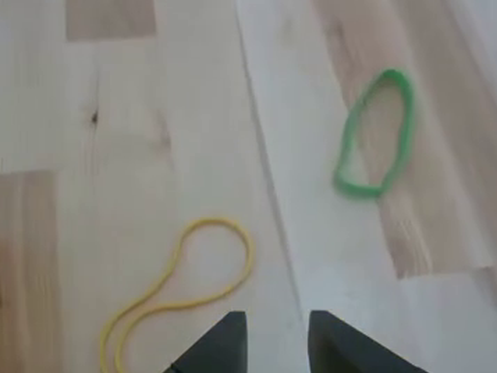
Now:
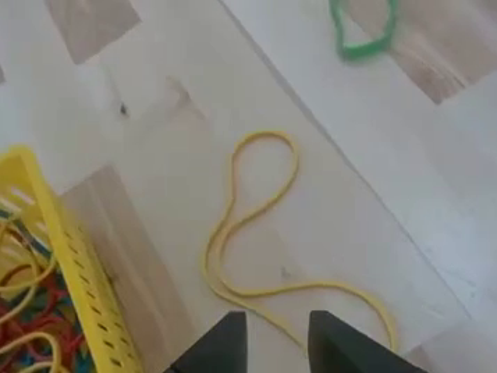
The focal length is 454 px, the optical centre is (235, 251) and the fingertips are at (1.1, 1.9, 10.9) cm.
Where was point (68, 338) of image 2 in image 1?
out of view
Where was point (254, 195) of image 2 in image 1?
[188, 285]
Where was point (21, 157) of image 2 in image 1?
out of view
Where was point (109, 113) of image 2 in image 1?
[78, 113]
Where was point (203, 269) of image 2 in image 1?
[102, 339]
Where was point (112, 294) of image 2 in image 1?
out of view
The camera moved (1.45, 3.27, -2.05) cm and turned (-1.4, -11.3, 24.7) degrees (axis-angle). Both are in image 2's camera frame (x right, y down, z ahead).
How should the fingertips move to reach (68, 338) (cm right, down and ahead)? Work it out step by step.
Same point in image 1: out of view, so can't triangulate
Depth by eye ≈ 18.4 cm
Right of the camera = (x − centre x) × depth ÷ focal length = (68 − 235) × 18.4 ÷ 454 = -6.8 cm
Down from the camera = (y − centre y) × depth ÷ focal length = (338 − 251) × 18.4 ÷ 454 = 3.5 cm
From the fingertips = (right, down, depth) − fingertips = (-6.8, 3.5, 18.4) − (1.1, 1.9, 10.9) = (-7.9, 1.6, 7.5) cm
Would closing now pinch that exact spot? no
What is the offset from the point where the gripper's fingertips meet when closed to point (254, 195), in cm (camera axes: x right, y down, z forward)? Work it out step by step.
Same point in image 1: (188, 285)
Lens distortion: small
With the camera's turn undone = (188, 285) rotated by (1.4, 11.3, -24.7) degrees = (291, 272)
Disparity in y = 272 − 195 = 77 px
Pixels from centre = 272 − 251 = 21 px
Depth = (focal length × move down − pixels from centre × move ahead) ÷ disparity = (454 × 3.27 − 21 × (-2.05)) ÷ 77 = (1484.58 − (-43.05)) ÷ 77 = 1527.63 ÷ 77 = 19.8 cm
Right of the camera = (x − centre x) × depth ÷ focal length = (254 − 235) × 19.8 ÷ 454 = 0.8 cm
Down from the camera = (y − centre y) × depth ÷ focal length = (195 − 251) × 19.8 ÷ 454 = -2.4 cm
From the fingertips = (right, down, depth) − fingertips = (0.8, -2.4, 19.8) − (1.1, 1.9, 10.9) = (-0.3, -4.3, 8.9) cm
Would closing now pinch that exact spot? no
